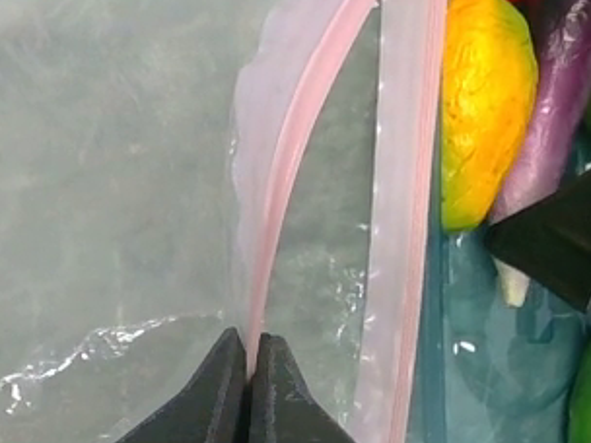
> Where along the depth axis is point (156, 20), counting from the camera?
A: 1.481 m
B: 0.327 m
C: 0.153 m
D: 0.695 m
B
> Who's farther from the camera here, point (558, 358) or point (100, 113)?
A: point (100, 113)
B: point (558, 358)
B
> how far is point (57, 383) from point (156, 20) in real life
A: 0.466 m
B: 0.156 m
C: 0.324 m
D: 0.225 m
B
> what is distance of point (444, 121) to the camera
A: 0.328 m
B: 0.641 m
A
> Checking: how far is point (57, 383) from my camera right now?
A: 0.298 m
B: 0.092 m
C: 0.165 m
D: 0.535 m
A
